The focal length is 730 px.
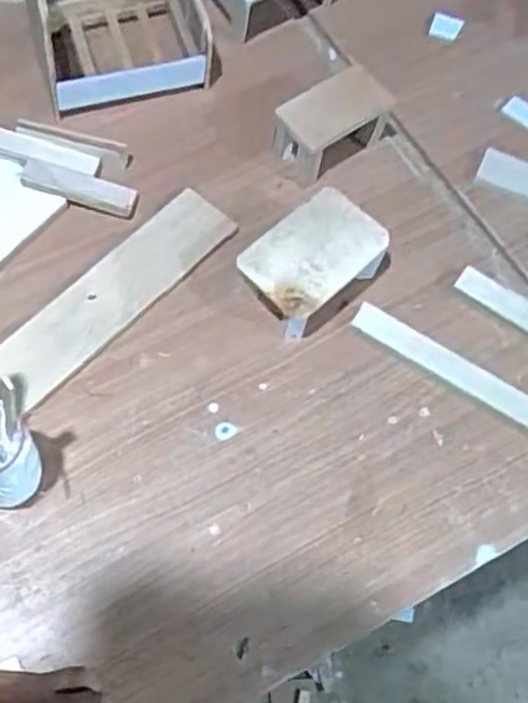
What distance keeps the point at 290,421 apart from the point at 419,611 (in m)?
0.80

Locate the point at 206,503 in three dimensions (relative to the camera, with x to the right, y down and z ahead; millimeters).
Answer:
(-48, 127, 600)

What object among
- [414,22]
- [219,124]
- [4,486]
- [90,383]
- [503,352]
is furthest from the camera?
[414,22]

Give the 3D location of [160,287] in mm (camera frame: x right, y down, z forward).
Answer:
(-97, -57, 685)

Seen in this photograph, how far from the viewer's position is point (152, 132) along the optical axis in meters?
0.77

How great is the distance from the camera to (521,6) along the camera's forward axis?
35.37 inches

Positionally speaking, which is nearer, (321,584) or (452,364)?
(321,584)

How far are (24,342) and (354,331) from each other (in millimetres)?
299

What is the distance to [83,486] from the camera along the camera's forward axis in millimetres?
596

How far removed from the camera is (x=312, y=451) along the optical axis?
0.64m

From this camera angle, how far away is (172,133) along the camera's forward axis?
771mm

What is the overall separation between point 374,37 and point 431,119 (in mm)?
124

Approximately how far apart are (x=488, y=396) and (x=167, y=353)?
28.8cm

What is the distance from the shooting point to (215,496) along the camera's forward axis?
1.984 feet

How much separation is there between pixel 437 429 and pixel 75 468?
0.32 m

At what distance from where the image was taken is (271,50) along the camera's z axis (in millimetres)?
844

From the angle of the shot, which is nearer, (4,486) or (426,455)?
(4,486)

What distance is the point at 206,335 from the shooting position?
2.236 ft

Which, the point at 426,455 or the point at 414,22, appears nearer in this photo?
the point at 426,455

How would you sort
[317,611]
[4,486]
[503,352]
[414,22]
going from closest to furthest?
[4,486], [317,611], [503,352], [414,22]

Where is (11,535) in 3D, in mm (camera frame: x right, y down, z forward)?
(-205, 150, 565)

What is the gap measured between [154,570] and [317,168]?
1.395 ft

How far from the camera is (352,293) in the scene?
2.309 feet
